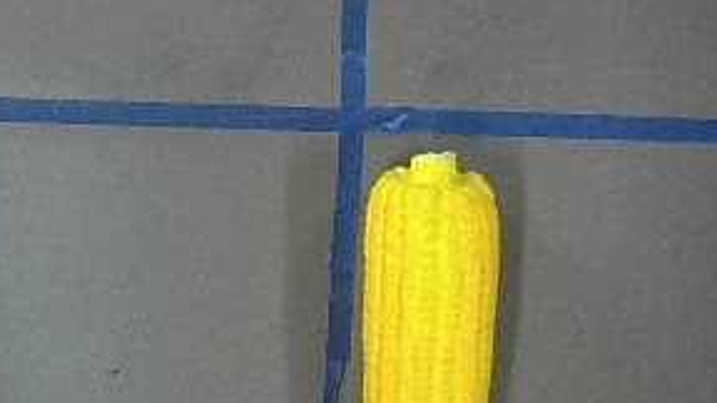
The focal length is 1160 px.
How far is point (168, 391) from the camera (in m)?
0.477
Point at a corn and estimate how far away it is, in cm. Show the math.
Location: (434, 212)
Endpoints: (364, 384), (489, 384)
Span in pixels = 489 - 364 = 125 px
Real span ≈ 4.7 cm
Depth = focal length · real span / span in pixels = 1160 · 4.7 / 125 = 43.6 cm
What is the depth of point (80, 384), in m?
0.477
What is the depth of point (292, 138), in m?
0.463
